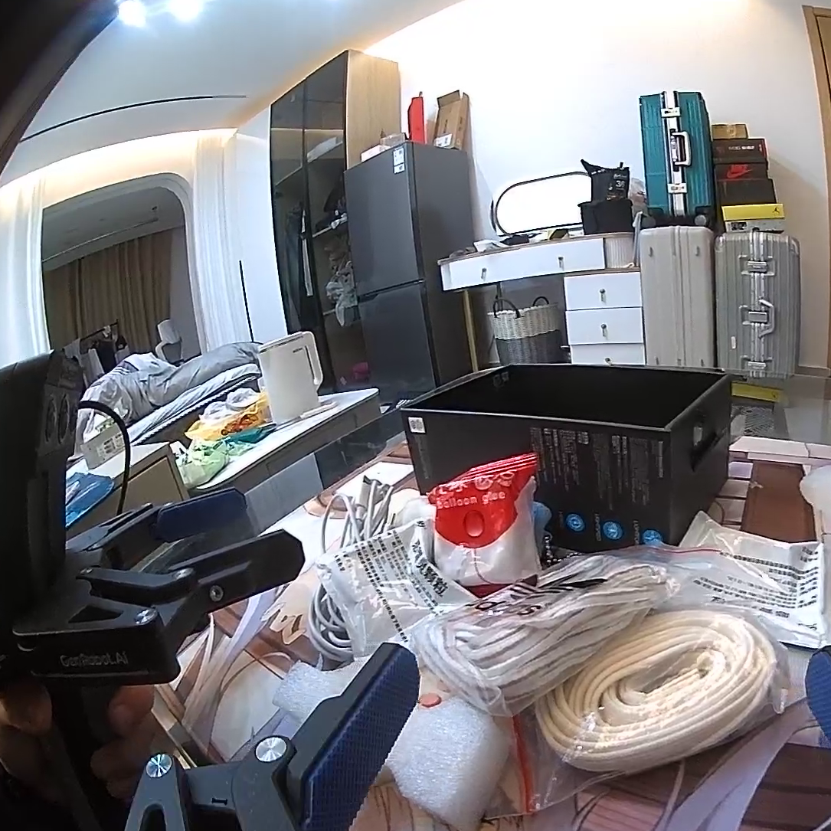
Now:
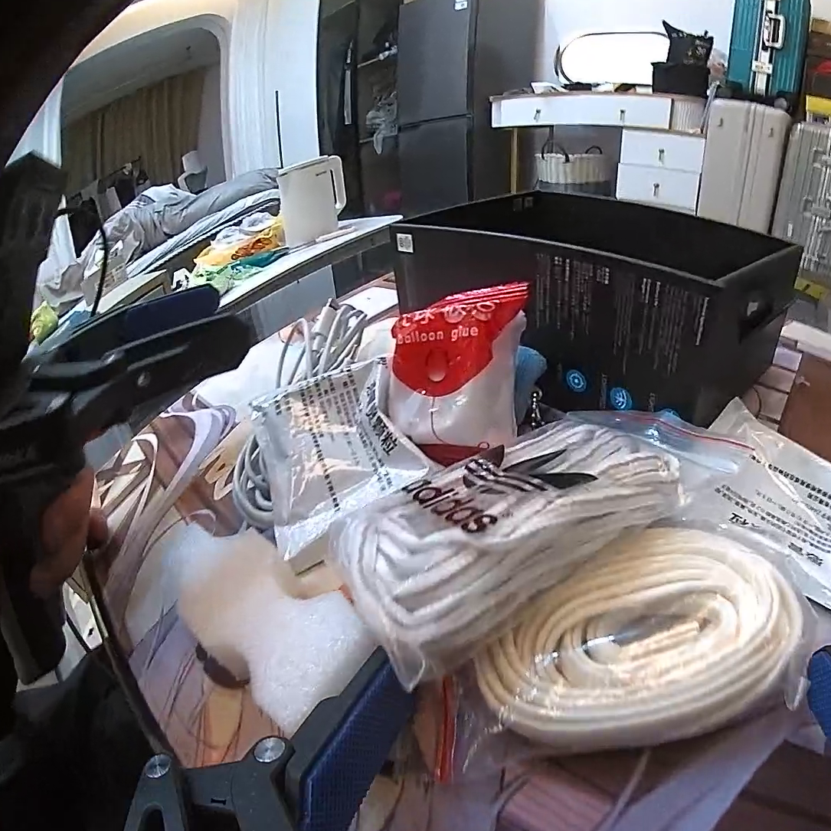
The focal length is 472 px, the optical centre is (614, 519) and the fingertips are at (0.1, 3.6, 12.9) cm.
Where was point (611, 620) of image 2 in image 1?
[634, 679]
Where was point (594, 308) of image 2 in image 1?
[580, 464]
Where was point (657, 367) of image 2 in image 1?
[635, 500]
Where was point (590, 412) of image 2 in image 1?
[591, 549]
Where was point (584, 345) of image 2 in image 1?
[577, 493]
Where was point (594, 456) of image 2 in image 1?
[604, 570]
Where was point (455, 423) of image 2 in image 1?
[496, 567]
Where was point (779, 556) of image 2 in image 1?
[751, 616]
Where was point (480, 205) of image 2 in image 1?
[466, 385]
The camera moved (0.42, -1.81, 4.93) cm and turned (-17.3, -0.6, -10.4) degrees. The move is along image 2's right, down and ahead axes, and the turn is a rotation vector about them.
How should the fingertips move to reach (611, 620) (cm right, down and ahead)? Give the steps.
Match in image 1: (634, 679)
Lens distortion: too large to triangulate
Depth by eye ≈ 11.6 cm
Right of the camera = (x - centre x) · depth / focal length = (611 - 614) · 11.6 / 472 = -0.1 cm
Down from the camera = (y - centre y) · depth / focal length = (620 - 519) · 11.6 / 472 = 2.5 cm
Offset = (right, down, depth) - fingertips = (-0.1, 2.5, 11.6) - (0.1, 3.6, 12.9) = (-0.2, -1.1, -1.3) cm
If I closed now, would that point be between the fingertips? maybe
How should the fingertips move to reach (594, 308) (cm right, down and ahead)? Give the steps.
Match in image 1: (580, 464)
Lens distortion: too large to triangulate
Depth by eye ≈ 15.7 cm
Right of the camera ≈ -0.7 cm
Down from the camera ≈ -7.6 cm
Offset = (right, down, depth) - fingertips = (-0.7, -7.6, 15.7) - (0.1, 3.6, 12.9) = (-0.8, -11.2, 2.8) cm
If I closed now, would that point be between the fingertips? no
